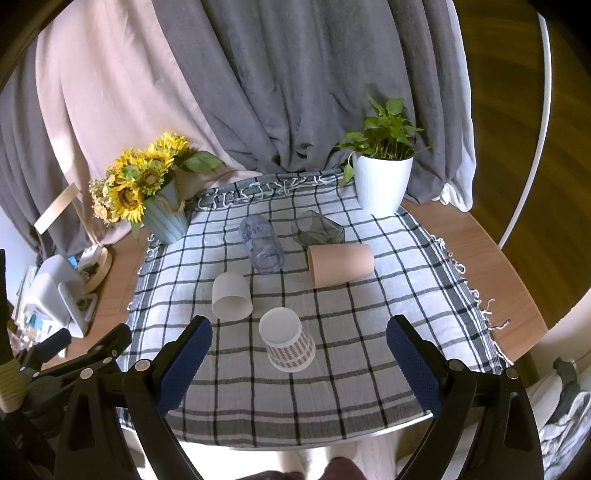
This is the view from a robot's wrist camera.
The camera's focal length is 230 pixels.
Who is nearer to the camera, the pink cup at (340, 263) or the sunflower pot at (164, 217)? pink cup
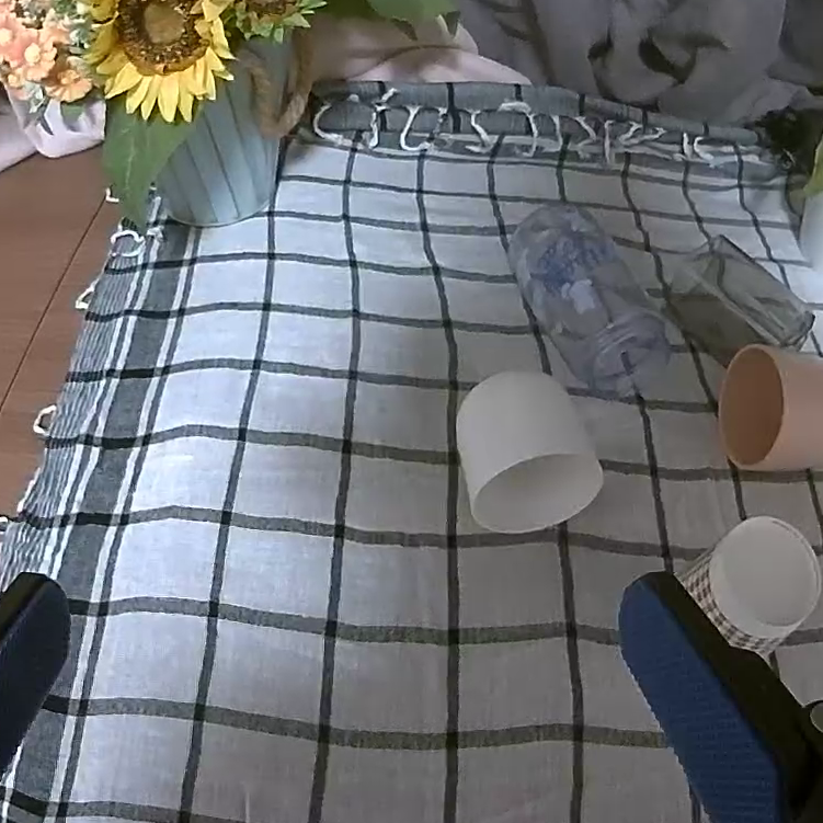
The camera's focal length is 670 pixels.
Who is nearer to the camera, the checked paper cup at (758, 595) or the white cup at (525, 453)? checked paper cup
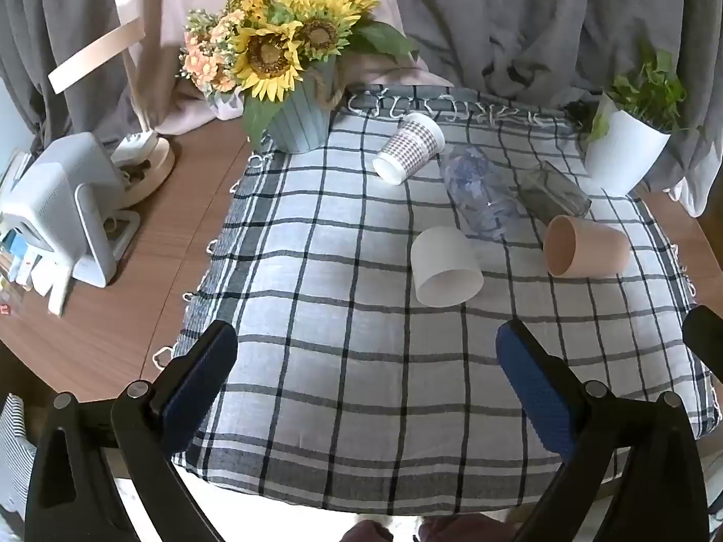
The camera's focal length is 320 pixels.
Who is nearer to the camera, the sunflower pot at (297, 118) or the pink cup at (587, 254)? pink cup
